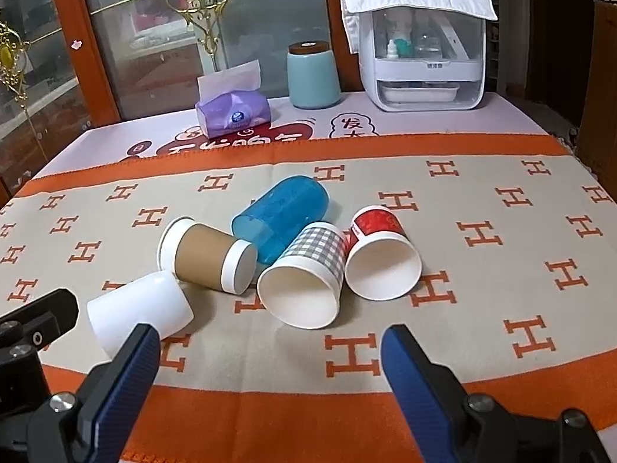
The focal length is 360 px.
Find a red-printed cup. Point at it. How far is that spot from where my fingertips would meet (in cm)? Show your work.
Where the fingertips would meet: at (273, 331), depth ≈ 12.9 cm
Red-printed cup: at (379, 253), depth ≈ 31.3 cm
Forward = object depth - fingertip depth = 31.3 - 12.9 = 18.4 cm
Right of the fingertips ≈ 9.6 cm
Down from the fingertips ≈ -1.8 cm
Total distance = √(forward² + right² + down²) = √(18.4² + 9.6² + (-1.8)²) = 20.8 cm
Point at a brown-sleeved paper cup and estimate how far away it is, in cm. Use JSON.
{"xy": [207, 256], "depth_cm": 33.2}
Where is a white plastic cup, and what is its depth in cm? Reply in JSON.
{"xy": [143, 307], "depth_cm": 30.0}
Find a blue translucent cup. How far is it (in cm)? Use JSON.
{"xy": [282, 218], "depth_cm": 36.2}
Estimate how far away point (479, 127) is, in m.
0.57
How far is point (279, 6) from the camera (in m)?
0.72
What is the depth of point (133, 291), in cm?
30.7
